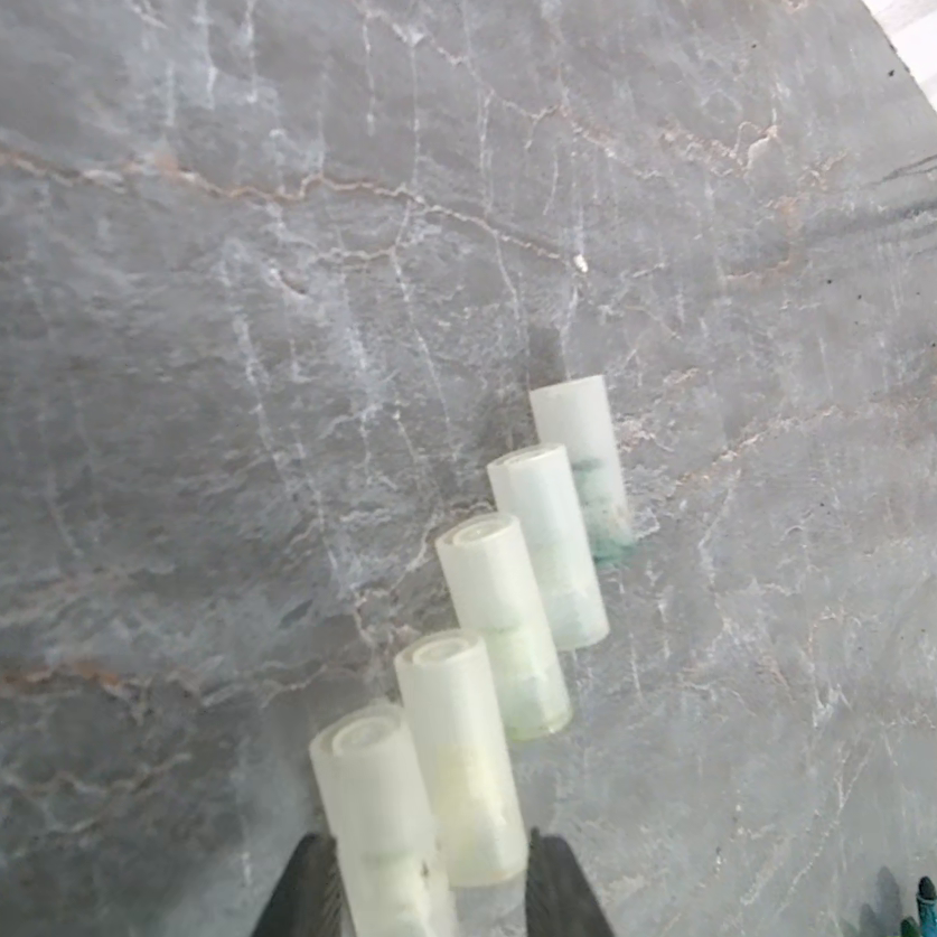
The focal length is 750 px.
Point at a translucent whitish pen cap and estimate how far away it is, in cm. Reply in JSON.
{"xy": [530, 478], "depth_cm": 14.1}
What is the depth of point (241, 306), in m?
0.11
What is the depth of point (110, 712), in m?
0.09
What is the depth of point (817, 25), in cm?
32.3
